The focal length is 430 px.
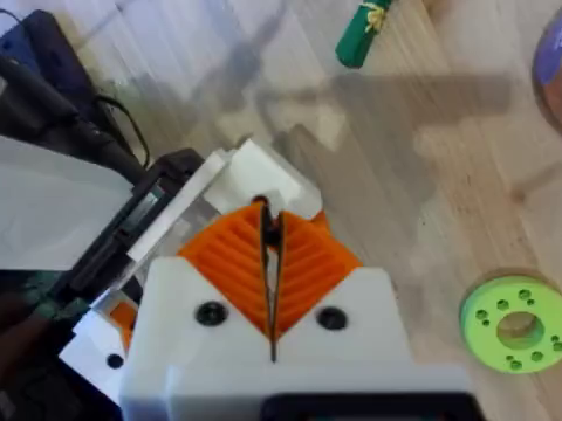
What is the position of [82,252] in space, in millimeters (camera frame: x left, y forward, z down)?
(99, 211, 21)

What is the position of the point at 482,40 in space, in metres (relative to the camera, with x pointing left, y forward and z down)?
(-0.160, 0.345, -0.136)

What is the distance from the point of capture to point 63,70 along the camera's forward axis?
1.271ft

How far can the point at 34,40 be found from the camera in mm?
384

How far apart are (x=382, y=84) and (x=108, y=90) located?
25.1 cm

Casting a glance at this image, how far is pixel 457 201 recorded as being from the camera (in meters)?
0.378

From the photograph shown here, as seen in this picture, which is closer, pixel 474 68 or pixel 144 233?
pixel 144 233

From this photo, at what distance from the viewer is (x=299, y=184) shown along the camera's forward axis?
22.1cm

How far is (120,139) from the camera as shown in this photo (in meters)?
0.402

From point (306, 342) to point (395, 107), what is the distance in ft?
0.931

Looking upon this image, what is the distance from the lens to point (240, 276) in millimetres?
160

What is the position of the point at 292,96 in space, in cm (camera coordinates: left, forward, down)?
(-0.9, 37.6, -10.0)

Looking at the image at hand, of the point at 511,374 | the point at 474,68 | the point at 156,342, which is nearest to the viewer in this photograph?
the point at 156,342

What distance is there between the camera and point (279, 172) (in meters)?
0.220

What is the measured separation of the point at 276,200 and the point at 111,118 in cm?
25.3

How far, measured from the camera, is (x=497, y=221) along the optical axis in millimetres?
378

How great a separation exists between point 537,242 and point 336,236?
17.1 centimetres

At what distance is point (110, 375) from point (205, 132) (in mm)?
228

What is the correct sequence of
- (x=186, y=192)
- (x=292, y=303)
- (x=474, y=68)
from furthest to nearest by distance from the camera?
1. (x=474, y=68)
2. (x=186, y=192)
3. (x=292, y=303)

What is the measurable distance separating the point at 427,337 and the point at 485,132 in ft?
0.638

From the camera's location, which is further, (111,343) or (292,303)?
(111,343)

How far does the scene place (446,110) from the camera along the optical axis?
362 millimetres

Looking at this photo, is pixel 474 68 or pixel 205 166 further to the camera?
pixel 474 68
